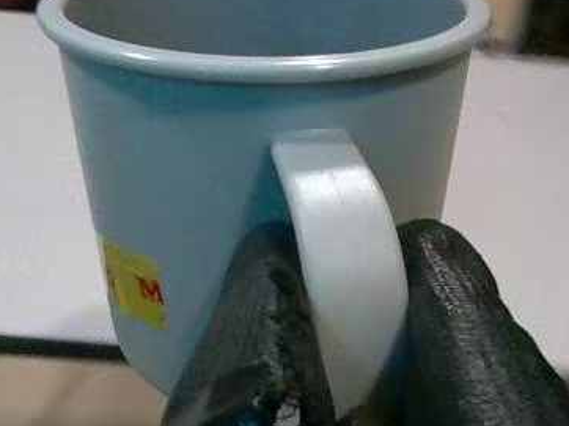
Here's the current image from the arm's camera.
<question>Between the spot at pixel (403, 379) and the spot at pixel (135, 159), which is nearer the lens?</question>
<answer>the spot at pixel (403, 379)</answer>
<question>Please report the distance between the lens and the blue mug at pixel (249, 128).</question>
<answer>0.093 m</answer>
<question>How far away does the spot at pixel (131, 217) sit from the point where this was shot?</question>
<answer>0.112 m</answer>
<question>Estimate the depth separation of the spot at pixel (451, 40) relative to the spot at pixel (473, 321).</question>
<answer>0.035 m</answer>
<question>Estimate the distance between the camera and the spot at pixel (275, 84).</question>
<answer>0.089 m</answer>
